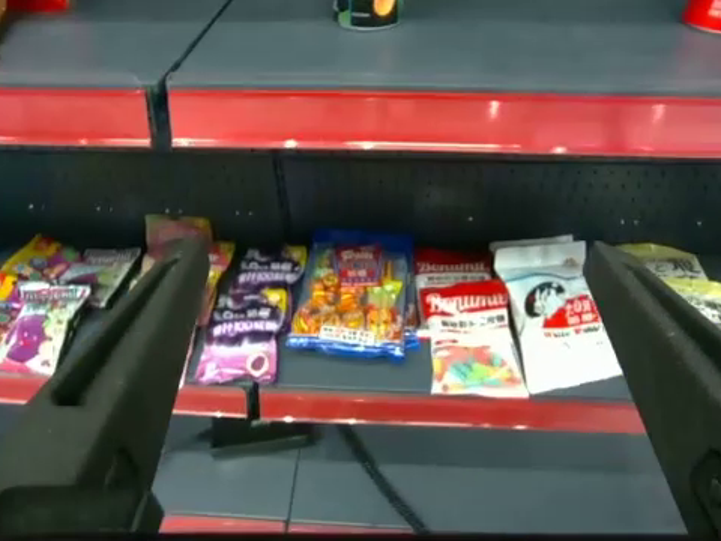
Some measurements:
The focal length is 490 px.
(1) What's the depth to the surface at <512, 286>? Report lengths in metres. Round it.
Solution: 0.71 m.
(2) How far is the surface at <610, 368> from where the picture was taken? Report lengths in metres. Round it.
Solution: 0.65 m.
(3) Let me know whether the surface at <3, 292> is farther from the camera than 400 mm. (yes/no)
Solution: Yes.
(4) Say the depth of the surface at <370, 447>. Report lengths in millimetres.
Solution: 1000 mm.
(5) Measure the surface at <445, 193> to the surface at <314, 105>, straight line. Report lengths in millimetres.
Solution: 450 mm.
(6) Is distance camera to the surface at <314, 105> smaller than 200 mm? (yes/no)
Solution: No.
